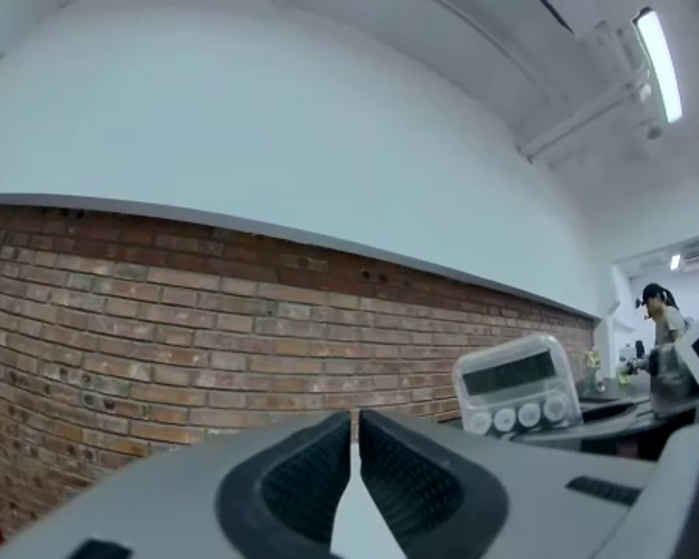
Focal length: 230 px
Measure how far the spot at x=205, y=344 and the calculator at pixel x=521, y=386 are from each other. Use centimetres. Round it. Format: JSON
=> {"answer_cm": 73}
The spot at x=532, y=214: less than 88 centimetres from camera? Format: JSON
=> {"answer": false}
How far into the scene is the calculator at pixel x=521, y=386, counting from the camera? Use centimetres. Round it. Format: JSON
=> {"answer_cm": 14}
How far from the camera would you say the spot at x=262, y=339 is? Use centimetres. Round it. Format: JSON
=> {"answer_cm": 68}
